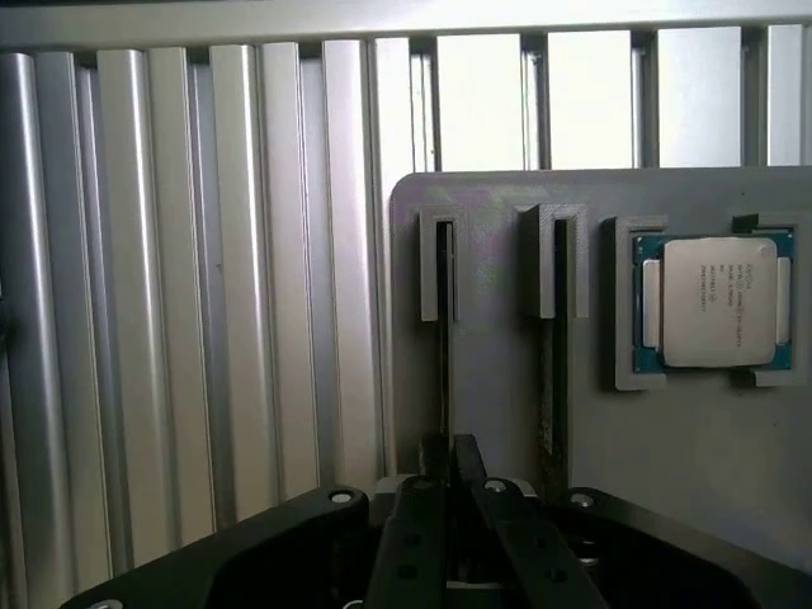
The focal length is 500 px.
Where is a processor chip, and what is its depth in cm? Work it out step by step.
Location: (720, 303)
Opposite edges: (719, 237), (719, 367)
Apparent size = 367 − 237 = 130 px
Real size ≈ 4.2 cm
Depth = focal length × real size ÷ apparent size = 500 × 4.2 ÷ 130 = 16.2 cm
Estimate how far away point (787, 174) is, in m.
0.173
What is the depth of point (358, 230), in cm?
18.3
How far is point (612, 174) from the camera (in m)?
0.173
